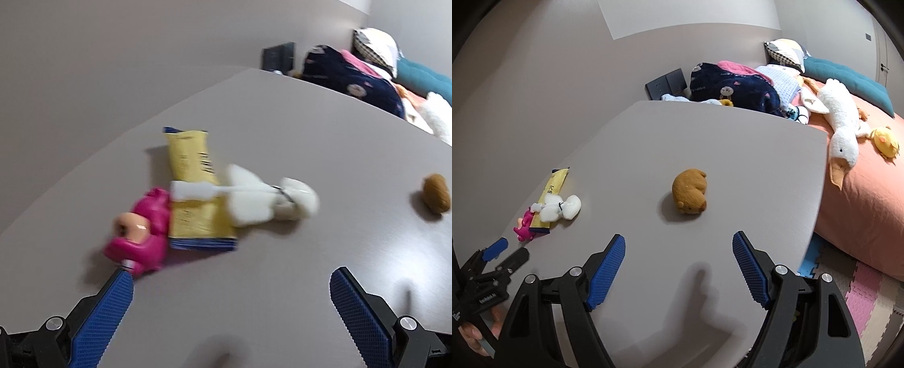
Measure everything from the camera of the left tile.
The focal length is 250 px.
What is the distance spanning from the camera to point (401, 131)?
0.32 meters

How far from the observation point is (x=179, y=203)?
0.18 metres

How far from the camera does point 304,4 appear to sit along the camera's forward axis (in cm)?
56.2

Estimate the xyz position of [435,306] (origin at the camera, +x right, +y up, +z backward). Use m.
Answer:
(0.171, -0.095, -0.128)

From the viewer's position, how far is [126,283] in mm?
101

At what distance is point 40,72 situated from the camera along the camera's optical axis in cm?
17.2

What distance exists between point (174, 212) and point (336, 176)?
6.58 inches

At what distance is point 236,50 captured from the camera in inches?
16.66

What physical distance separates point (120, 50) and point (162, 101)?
4.18 inches

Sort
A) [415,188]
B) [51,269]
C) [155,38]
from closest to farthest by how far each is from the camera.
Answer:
[51,269] < [415,188] < [155,38]

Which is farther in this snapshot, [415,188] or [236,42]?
[236,42]

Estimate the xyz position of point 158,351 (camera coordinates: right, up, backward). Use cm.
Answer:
(-4.2, -10.0, -12.2)

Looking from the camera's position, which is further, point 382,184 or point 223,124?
point 223,124

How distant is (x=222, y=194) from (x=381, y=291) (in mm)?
142

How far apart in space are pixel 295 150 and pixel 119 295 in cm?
23.1

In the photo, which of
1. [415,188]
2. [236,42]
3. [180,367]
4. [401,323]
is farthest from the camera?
[236,42]

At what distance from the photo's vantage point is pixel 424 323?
0.12 meters

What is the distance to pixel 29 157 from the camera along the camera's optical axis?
7.70 inches

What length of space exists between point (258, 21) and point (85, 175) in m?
0.43

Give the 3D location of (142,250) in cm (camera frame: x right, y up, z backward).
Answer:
(-5.2, -4.0, -14.2)

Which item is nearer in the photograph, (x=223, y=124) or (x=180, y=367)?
(x=180, y=367)

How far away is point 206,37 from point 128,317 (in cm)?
38.3

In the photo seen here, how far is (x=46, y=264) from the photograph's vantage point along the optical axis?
16.2cm
